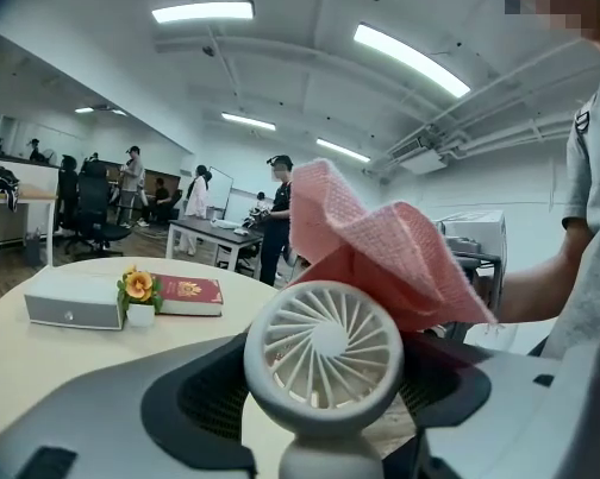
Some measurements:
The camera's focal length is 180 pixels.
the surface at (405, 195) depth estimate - 3.8 m
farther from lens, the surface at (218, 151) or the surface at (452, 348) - the surface at (218, 151)
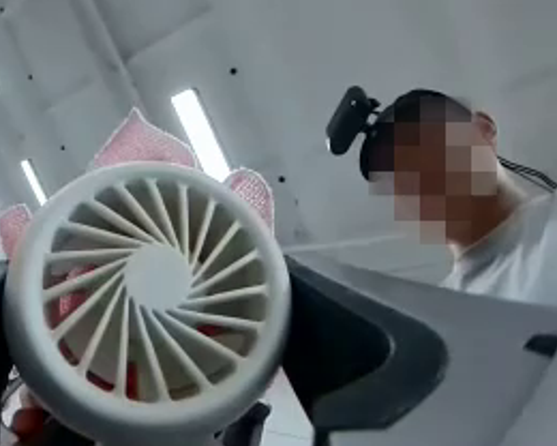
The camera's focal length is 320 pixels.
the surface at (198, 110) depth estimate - 2.0 m
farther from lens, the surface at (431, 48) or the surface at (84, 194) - the surface at (431, 48)
